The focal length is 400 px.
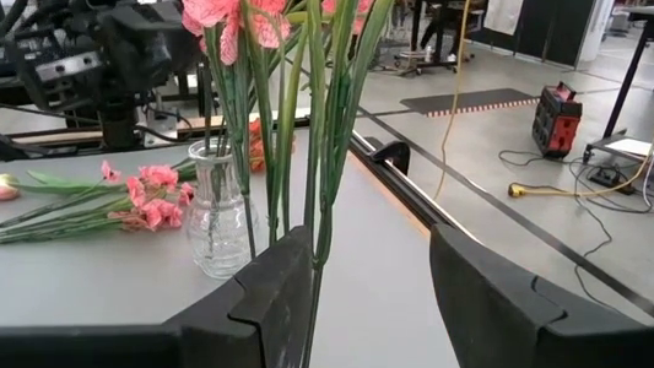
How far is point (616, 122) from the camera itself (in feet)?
10.60

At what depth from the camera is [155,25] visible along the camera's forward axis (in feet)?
0.96

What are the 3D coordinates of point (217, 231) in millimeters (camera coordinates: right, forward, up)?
(-106, 388, -46)

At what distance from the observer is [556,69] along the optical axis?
17.487 feet

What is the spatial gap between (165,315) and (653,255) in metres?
2.49

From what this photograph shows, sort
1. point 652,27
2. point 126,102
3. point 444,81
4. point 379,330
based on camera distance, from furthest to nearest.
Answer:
point 444,81 → point 652,27 → point 126,102 → point 379,330

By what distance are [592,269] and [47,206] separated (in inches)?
86.70

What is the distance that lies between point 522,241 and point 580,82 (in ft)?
12.22

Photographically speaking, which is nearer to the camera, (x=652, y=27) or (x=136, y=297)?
(x=136, y=297)

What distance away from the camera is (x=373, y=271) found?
16.66 inches

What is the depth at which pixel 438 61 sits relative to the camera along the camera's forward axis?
5.19 metres

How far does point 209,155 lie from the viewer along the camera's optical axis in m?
0.36

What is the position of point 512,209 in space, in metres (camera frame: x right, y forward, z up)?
(1.113, 2.372, -0.151)

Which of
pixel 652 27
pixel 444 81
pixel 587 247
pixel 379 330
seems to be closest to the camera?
pixel 379 330

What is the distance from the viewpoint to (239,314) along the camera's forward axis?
0.06 m

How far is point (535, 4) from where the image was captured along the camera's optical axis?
17.483 feet

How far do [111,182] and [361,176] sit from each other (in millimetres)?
355

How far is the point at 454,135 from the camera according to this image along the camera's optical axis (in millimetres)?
3392

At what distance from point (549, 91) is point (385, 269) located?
3.40 meters

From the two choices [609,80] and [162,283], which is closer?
[162,283]

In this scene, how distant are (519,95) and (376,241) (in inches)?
181.82

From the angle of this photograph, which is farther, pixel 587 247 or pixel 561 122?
pixel 561 122

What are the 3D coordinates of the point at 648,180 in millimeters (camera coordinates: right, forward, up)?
(2269, 2756, 21)
